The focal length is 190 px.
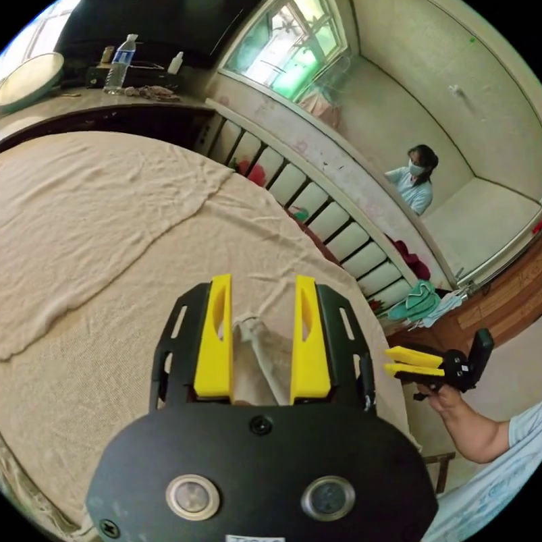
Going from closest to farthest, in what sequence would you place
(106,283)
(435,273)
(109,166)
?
1. (106,283)
2. (109,166)
3. (435,273)

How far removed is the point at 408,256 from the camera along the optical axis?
2.563ft

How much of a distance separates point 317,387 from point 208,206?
0.41 m

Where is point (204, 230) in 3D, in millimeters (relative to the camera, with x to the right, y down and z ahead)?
(-131, -81, 361)

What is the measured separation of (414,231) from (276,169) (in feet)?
2.39

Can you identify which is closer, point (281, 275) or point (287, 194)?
point (281, 275)

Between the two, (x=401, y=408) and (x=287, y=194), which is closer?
(x=401, y=408)

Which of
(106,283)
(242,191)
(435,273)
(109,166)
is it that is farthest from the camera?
(435,273)

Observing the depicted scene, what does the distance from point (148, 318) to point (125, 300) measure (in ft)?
0.14

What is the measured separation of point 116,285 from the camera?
0.22 m

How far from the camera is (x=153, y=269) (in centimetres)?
26.3

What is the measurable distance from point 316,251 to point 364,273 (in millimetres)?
565

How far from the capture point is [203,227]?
36.4 centimetres

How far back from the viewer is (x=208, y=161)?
0.51 m

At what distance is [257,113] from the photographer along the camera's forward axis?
790 mm

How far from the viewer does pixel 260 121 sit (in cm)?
80.8

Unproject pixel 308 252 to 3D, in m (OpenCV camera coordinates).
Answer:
(0.096, -0.049, 0.488)

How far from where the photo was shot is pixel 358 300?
1.730 feet

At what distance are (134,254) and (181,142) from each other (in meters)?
0.92

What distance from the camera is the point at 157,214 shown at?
1.040ft

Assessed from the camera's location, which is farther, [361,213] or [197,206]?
[361,213]

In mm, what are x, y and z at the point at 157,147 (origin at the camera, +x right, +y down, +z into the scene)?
(-328, -367, 431)

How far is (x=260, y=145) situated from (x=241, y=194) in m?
0.51
